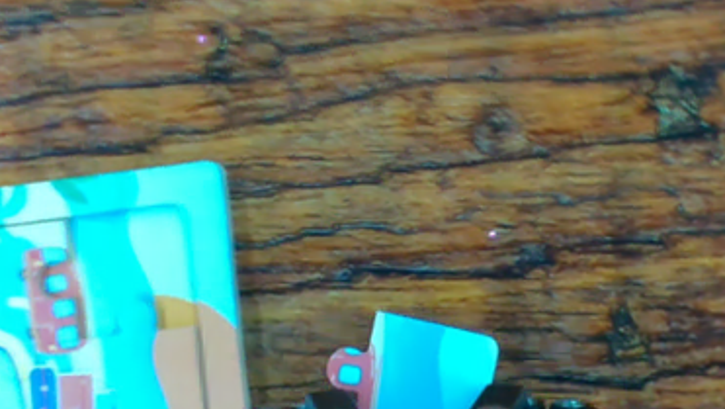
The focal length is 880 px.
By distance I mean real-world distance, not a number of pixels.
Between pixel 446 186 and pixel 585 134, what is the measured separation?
49 mm

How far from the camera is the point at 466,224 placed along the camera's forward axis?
29.0 centimetres

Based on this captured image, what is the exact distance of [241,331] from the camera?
0.981 ft

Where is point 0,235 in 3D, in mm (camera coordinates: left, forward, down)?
(121, 307, 10)

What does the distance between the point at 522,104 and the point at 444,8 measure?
0.137ft

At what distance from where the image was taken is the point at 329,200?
11.69 inches

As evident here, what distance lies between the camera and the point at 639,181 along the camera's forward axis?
283 mm

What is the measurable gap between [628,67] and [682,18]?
0.94 inches

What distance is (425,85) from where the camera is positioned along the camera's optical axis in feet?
0.961

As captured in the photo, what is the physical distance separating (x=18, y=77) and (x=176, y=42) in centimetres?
5.7

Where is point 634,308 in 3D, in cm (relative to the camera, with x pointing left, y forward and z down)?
(-8.8, 28.2, 3.4)

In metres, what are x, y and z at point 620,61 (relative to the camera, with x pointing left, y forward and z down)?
(-0.085, 0.285, -0.047)

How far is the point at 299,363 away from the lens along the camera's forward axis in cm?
29.7

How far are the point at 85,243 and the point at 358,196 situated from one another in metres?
0.093

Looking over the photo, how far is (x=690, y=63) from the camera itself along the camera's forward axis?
0.281 meters

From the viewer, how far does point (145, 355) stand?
0.980 ft

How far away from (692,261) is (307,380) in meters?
0.132

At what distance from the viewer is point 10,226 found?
1.008ft
